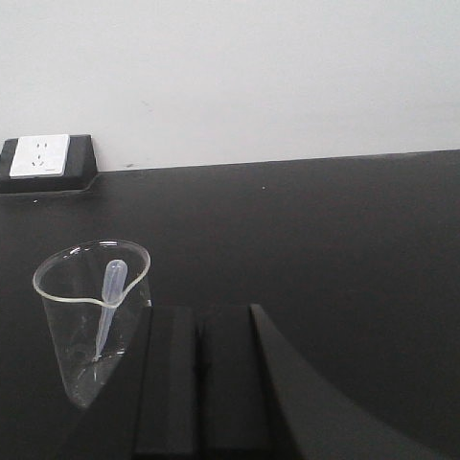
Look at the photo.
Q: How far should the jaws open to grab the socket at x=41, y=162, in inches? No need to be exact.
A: 3 in.
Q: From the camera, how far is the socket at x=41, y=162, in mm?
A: 769 mm.
